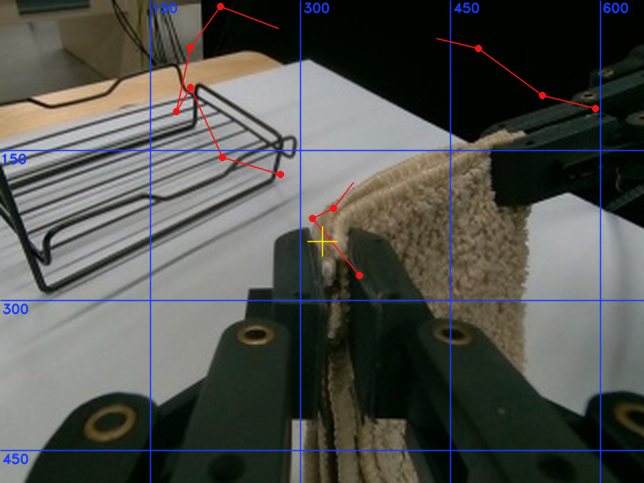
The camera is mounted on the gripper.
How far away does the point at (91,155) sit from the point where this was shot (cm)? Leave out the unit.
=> 35
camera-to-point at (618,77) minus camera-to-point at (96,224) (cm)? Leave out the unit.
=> -11
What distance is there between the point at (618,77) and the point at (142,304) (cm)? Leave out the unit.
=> 26
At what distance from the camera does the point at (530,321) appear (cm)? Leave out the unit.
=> 32
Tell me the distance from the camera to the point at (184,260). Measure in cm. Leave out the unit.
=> 29
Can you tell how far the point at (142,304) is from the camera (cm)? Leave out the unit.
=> 25
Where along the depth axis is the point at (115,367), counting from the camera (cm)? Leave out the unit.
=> 22
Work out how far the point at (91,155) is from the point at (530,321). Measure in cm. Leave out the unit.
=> 36
